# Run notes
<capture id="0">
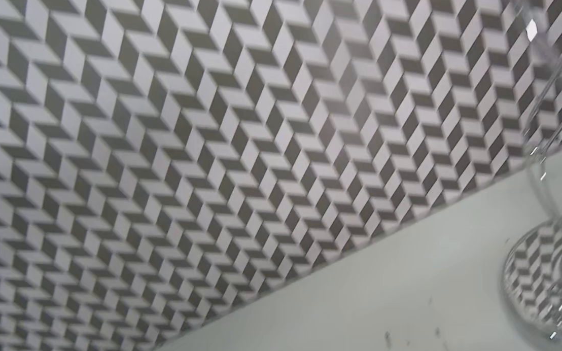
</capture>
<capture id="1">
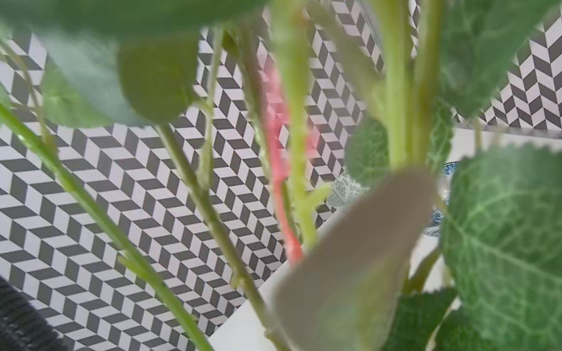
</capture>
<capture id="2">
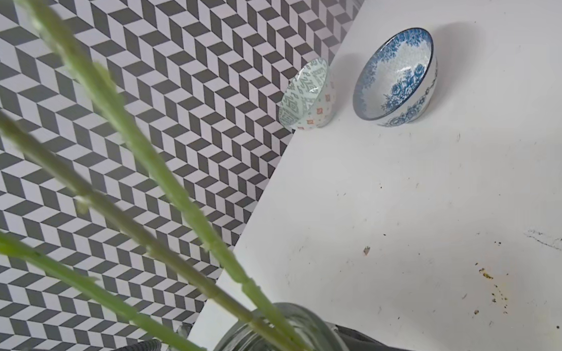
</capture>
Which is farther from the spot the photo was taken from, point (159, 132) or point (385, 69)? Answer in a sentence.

When point (159, 132) and point (385, 69) are compared by camera distance, the farther is point (159, 132).

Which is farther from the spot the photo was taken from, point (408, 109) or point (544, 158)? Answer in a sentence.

Of the pair point (408, 109) and point (544, 158), the one farther out is point (408, 109).

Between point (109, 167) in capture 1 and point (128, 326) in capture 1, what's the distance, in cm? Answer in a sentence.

Point (128, 326) in capture 1 lies at a distance from point (109, 167) in capture 1 of about 25.2 cm.

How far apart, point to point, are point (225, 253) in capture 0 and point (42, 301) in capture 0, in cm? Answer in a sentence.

Measured point to point, point (225, 253) in capture 0 and point (42, 301) in capture 0 are 26.6 cm apart.

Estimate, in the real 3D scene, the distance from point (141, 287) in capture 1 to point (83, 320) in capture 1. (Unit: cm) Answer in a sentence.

The segment joining point (141, 287) in capture 1 and point (83, 320) in capture 1 has a length of 9.1 cm.

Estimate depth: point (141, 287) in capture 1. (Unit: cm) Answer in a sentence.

The range from the camera to point (141, 287) in capture 1 is 59.7 cm.

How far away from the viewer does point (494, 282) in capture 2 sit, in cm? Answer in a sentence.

From the lens, point (494, 282) in capture 2 is about 25.2 cm away.

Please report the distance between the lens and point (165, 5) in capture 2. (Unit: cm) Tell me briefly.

The scene depth at point (165, 5) in capture 2 is 58.8 cm.

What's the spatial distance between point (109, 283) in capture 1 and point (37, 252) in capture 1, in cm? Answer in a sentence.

The segment joining point (109, 283) in capture 1 and point (37, 252) in capture 1 has a length of 9.8 cm.

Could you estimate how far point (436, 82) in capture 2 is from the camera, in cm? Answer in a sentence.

From where the picture was taken, point (436, 82) in capture 2 is about 42.2 cm away.

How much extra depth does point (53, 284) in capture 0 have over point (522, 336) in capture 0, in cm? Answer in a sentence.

The depth offset of point (53, 284) in capture 0 relative to point (522, 336) in capture 0 is 28.7 cm.

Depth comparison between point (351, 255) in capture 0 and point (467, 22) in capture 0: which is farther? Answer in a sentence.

Of point (351, 255) in capture 0 and point (467, 22) in capture 0, the more remote from the camera is point (351, 255) in capture 0.

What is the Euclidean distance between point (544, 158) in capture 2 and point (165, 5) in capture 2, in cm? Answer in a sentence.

Between point (544, 158) in capture 2 and point (165, 5) in capture 2, the distance is 54.8 cm.

